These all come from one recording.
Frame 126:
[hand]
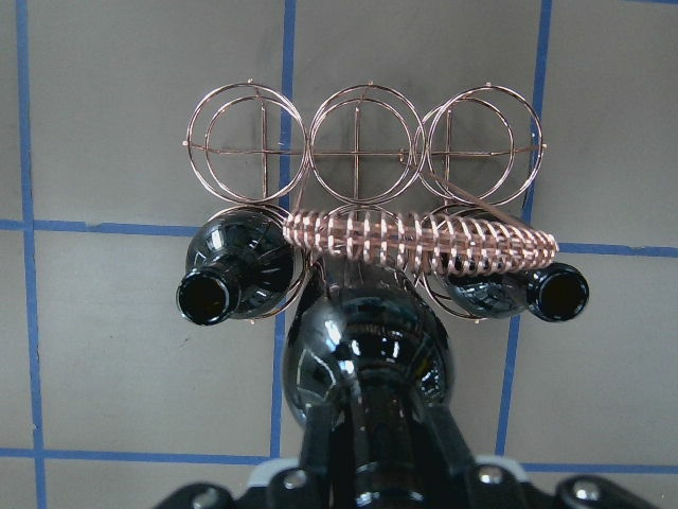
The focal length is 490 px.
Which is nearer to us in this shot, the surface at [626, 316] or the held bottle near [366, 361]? The closer one is the held bottle near [366, 361].
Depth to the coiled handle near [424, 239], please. The depth is 155 millimeters.
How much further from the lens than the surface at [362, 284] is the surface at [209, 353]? I'd say 285 millimeters.
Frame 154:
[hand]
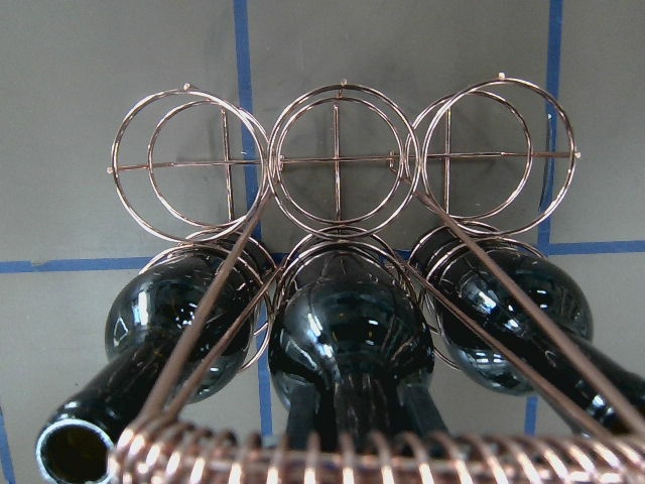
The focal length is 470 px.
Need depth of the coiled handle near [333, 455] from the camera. Depth: 118 millimeters.
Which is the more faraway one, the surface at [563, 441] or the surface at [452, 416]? The surface at [452, 416], I'd say.
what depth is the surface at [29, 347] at Maybe 407 millimeters.
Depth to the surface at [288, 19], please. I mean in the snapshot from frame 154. Around 352 millimeters.
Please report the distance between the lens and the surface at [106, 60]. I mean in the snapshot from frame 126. 449 millimeters.
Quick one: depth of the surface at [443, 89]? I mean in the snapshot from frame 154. The camera is 362 millimeters from the surface at [443, 89].
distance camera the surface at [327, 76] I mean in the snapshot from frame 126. Around 458 millimeters.
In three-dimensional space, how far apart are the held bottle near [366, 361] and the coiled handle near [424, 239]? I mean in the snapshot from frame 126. Best guess: 50 millimeters.
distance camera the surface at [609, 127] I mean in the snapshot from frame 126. Somewhere near 474 millimeters.
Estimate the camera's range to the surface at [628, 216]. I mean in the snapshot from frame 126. Around 489 millimeters.
